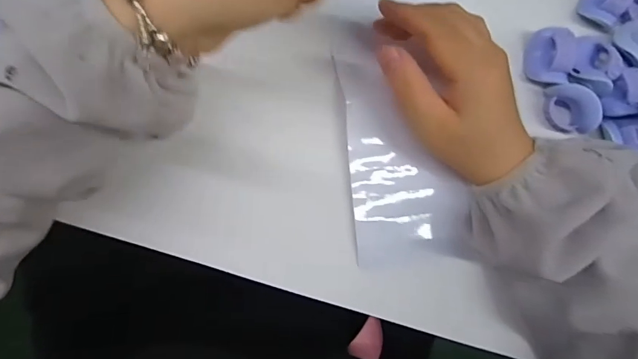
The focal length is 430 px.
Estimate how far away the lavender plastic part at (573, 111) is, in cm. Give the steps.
Endpoints: (543, 109), (602, 109)
Actual size ≈ 4.3 cm
Size in the image = 602 - 543 = 59 px
Distance from the camera = focal length × actual size / size in the image = 430 × 4.3 / 59 = 31.3 cm
